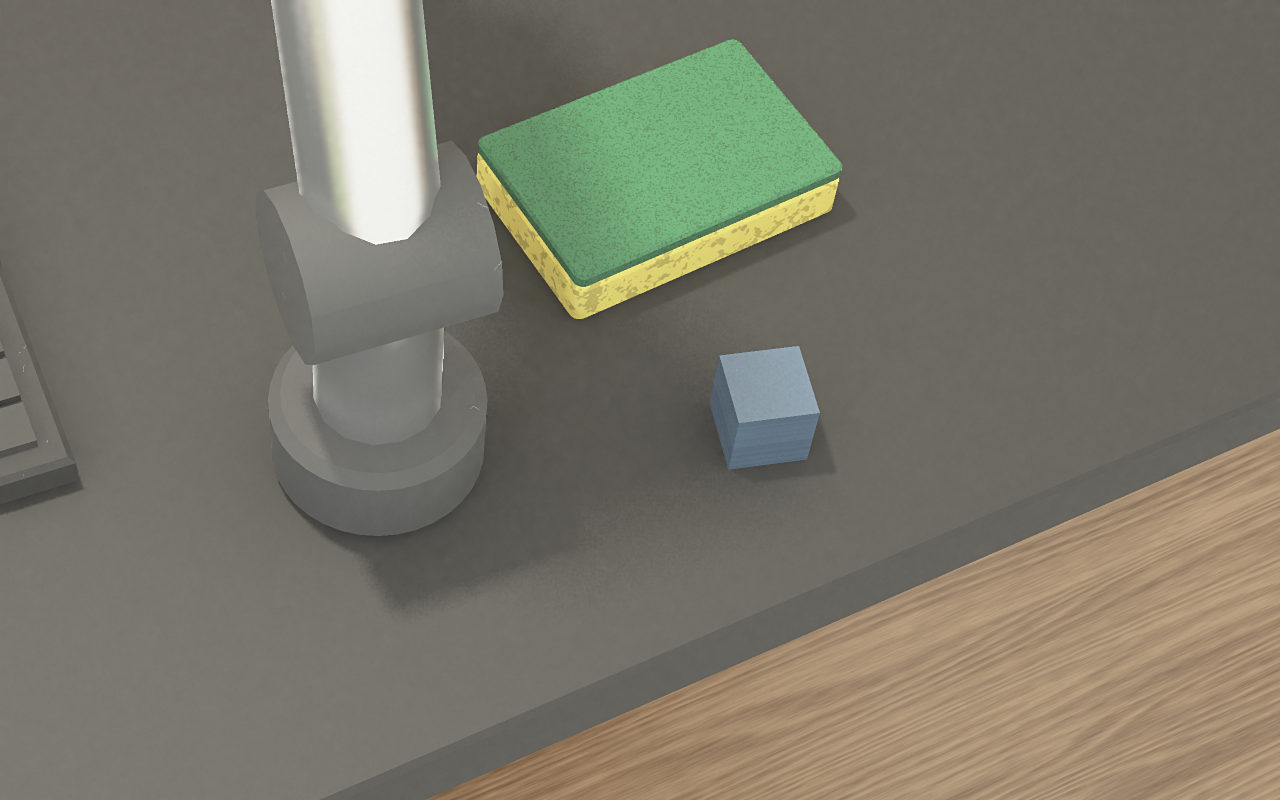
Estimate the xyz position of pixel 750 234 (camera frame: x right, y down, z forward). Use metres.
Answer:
(0.040, -0.059, 0.817)

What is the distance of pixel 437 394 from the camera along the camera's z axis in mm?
720

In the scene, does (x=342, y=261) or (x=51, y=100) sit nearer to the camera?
(x=342, y=261)

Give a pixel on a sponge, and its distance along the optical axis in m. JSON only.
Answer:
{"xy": [656, 177], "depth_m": 0.807}

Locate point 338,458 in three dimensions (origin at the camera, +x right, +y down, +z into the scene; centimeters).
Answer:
(-9.5, 1.8, 71.5)

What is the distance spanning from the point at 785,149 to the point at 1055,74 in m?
0.14

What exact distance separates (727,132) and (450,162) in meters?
0.19

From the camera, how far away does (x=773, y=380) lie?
2.486 feet

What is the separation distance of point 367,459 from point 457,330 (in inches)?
3.54

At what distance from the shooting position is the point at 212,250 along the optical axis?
80.2cm

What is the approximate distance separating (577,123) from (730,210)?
6.6 centimetres

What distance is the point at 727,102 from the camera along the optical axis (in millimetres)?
831

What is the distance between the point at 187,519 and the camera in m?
0.74

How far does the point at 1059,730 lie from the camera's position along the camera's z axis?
1799 mm

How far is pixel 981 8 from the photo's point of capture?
908 mm

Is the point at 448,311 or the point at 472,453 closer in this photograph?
the point at 448,311

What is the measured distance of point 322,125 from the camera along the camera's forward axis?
0.62m

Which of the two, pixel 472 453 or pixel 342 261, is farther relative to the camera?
pixel 472 453
